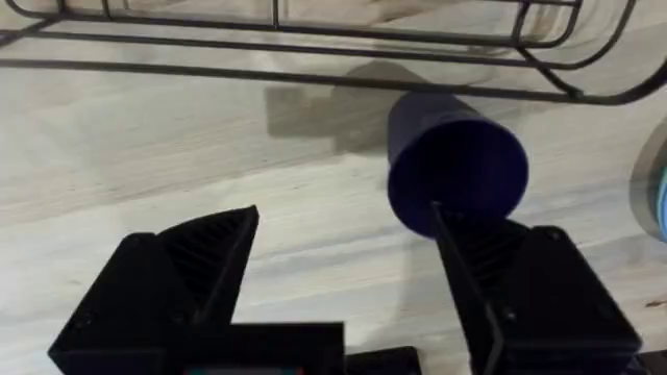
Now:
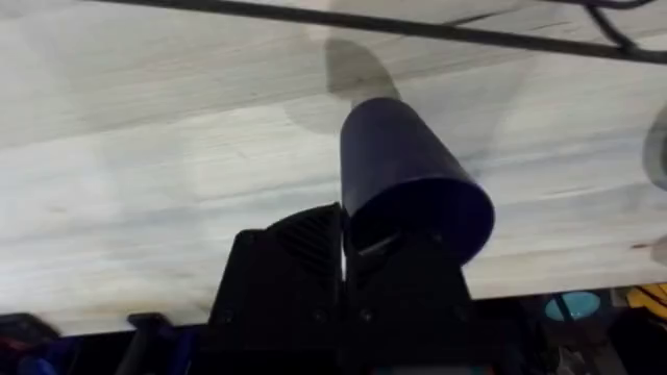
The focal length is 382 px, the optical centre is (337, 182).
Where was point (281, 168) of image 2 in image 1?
[290, 230]
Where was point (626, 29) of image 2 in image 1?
[587, 91]
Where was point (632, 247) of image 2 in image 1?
[646, 305]
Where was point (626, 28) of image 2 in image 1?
[587, 91]
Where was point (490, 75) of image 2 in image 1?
hidden
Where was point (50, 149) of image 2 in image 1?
[77, 219]
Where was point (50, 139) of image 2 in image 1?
[79, 209]
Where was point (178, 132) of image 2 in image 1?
[196, 199]
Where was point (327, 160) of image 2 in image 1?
[333, 222]
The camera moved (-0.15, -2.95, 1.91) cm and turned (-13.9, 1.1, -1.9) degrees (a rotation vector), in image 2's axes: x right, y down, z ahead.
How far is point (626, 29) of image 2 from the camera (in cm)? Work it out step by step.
Match in image 1: (587, 91)
Lens distortion: small
Corrected for the turn = (587, 91) rotated by (13.9, -1.1, 1.9) degrees = (603, -4)
Disparity in y = -4 - 29 = -33 px
Pixels from centre = -4 - 182 = -186 px
Depth = (focal length × move down - pixels from centre × move ahead) / disparity = (382 × (-2.95) - (-186) × 1.91) / (-33) = (-1126.9 - (-355.26)) / (-33) = -771.64 / (-33) = 23.4 cm
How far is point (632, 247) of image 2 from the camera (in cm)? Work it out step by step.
Match in image 1: (646, 305)
Lens distortion: small
Corrected for the turn = (646, 305) rotated by (13.9, -1.1, 1.9) degrees = (617, 217)
Disparity in y = 217 - 247 = -30 px
Pixels from centre = 217 - 182 = 35 px
Depth = (focal length × move down - pixels from centre × move ahead) / disparity = (382 × (-2.95) - 35 × 1.91) / (-30) = (-1126.9 - 66.85) / (-30) = -1193.75 / (-30) = 39.8 cm
